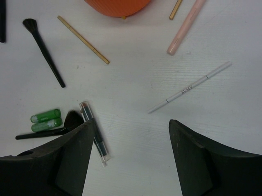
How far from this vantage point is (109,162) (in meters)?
0.311

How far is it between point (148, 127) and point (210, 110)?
4.14 inches

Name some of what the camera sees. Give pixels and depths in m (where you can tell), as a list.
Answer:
- clear-capped dark stick (98, 137)
- pink stick (186, 26): 0.257 m
- white pencil (189, 87): 0.261 m

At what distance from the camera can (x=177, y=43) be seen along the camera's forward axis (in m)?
0.262

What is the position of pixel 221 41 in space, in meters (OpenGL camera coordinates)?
(0.137, 0.090, -0.249)

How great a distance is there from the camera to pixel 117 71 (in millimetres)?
300

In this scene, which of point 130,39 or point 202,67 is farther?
point 130,39

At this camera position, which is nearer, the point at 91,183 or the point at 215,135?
the point at 215,135

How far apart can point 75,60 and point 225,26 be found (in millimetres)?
273

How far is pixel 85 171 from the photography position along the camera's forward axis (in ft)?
0.399

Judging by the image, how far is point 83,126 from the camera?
12.2 cm

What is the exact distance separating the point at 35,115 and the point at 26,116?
48 mm

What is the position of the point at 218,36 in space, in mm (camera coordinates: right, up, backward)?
(134, 99, -250)

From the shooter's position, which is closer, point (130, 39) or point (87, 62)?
point (130, 39)

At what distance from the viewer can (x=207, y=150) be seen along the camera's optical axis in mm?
75

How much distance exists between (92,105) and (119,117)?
2.41 inches

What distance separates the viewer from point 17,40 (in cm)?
36.6

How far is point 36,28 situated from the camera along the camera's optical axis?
1.133ft
